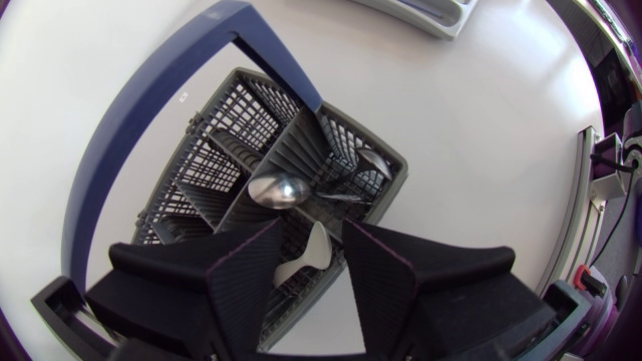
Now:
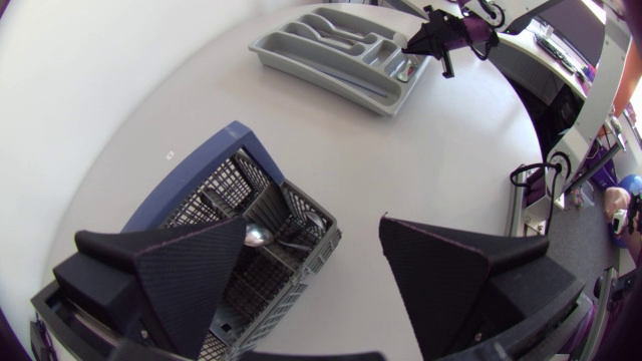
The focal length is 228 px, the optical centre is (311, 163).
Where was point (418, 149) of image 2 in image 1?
[485, 83]
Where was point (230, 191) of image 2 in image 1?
[249, 129]
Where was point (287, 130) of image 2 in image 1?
[324, 53]
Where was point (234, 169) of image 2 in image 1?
[251, 100]
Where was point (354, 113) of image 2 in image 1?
[406, 34]
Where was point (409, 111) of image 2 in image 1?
[471, 37]
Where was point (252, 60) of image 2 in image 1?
out of view
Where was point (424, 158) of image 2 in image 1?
[492, 95]
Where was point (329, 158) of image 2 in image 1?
[379, 86]
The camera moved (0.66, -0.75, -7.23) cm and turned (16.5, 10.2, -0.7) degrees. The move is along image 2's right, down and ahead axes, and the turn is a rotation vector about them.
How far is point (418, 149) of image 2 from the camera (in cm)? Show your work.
In image 1: (485, 83)
Lens distortion: too large to triangulate
Depth by eye: about 35.9 cm
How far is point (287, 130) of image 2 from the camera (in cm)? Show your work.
In image 1: (324, 53)
Lens distortion: too large to triangulate
Depth by eye: about 39.9 cm
